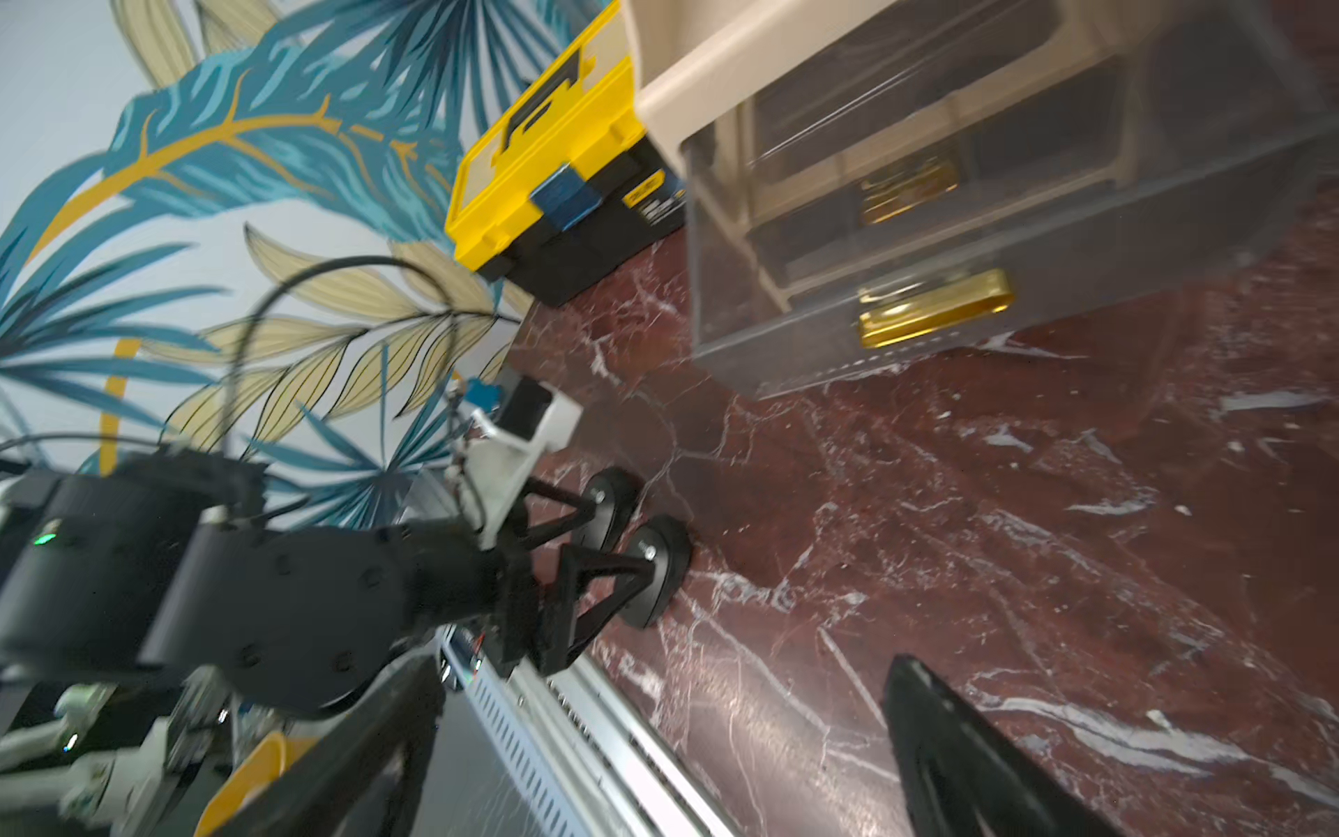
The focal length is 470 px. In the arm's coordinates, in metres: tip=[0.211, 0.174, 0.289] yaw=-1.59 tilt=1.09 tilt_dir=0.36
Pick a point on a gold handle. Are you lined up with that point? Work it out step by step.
Gold handle: pixel (934, 312)
Spot straight below the gripper: (913, 689)
Gap right in the picture ~ 0.067 m
Gap up in the picture ~ 0.107 m
Picture right, in the arm's axes = (cos(yaw), sin(yaw)) = (cos(-1.59), sin(-1.59)) = (-0.019, -1.000)
Picture up, in the arm's axes = (-sin(yaw), cos(yaw)) = (1.000, -0.019)
Move = gap right * picture right + gap up * picture up = 0.067 * (-0.019, -1.000) + 0.107 * (1.000, -0.019) = (0.106, -0.069) m
Target = tip + move = (0.211, 0.174) + (0.106, -0.069) = (0.317, 0.105) m
Length of the move = sqrt(0.106**2 + (-0.069)**2) = 0.126 m
Lined up (within 0.02 m)? 0.126 >= 0.02, so no
